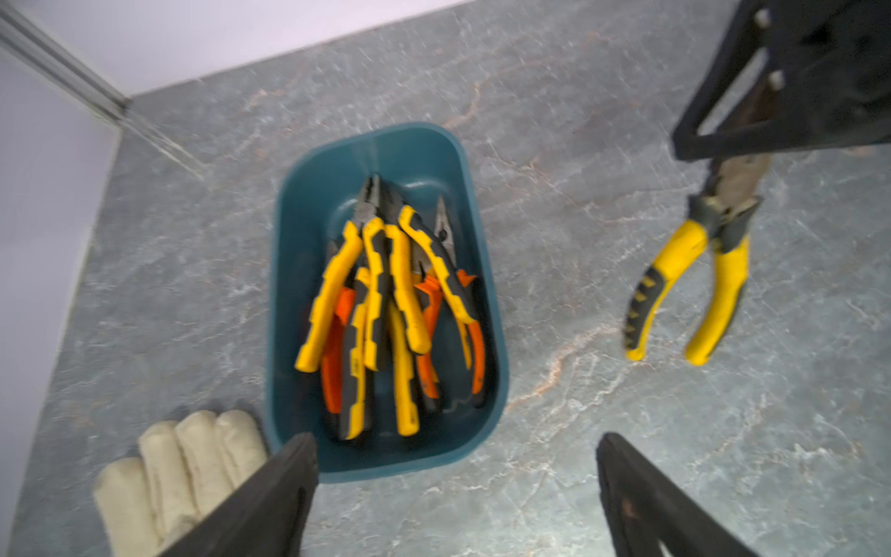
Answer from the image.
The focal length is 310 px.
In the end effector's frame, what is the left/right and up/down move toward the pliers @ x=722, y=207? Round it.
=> Shift 12 centimetres to the right and 5 centimetres up.
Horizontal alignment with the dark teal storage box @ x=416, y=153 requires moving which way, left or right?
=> My answer: left.
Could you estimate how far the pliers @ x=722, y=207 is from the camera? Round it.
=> I'd say 14 centimetres.
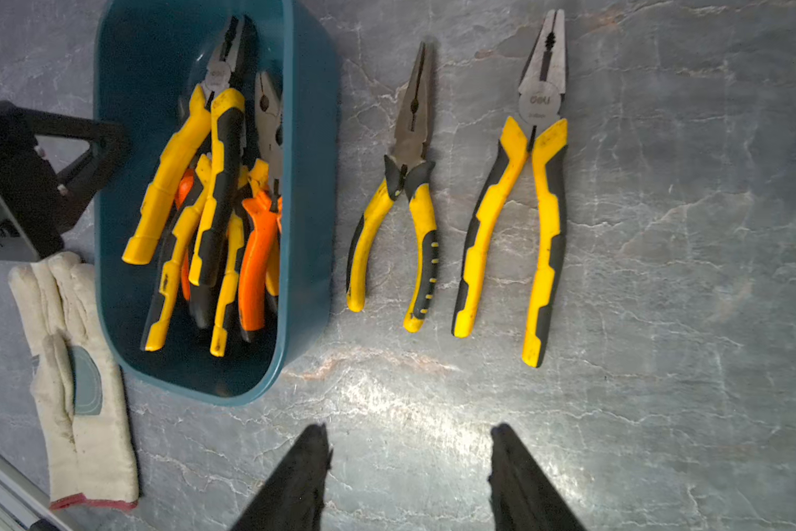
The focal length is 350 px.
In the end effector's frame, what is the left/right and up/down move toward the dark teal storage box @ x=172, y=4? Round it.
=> Shift 16 centimetres to the left and 12 centimetres up.
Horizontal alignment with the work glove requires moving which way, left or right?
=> My answer: left.
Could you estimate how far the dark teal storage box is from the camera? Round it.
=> I'd say 24 centimetres.
